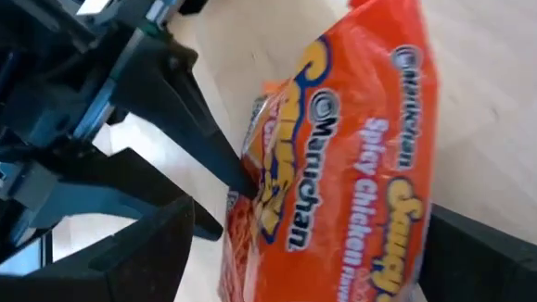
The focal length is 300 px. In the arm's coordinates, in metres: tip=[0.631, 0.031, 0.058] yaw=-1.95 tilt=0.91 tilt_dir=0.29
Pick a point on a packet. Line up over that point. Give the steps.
Packet: at (341, 175)
Going straight down, the gripper lands at: (348, 219)
Offset right in the image ≈ 0.026 m (measured parallel to the ground, though from here the point appears left of the landing spot)
Offset up in the image ≈ 0.005 m
Image right, in the arm's axes = (cos(yaw), sin(yaw)) = (cos(-1.95), sin(-1.95)) = (-0.370, -0.929)
Image up, in the arm's axes = (-sin(yaw), cos(yaw)) = (0.929, -0.370)
Move = offset right * image right + offset up * image up = 0.026 * (-0.370, -0.929) + 0.005 * (0.929, -0.370) = (-0.005, -0.026) m
Goal = tip + move = (0.631, 0.031) + (-0.005, -0.026) = (0.626, 0.005) m
Length of the move = sqrt((-0.005)^2 + (-0.026)^2) = 0.026 m
Lined up before the move (within 0.02 m)? 0.026 >= 0.02, so no
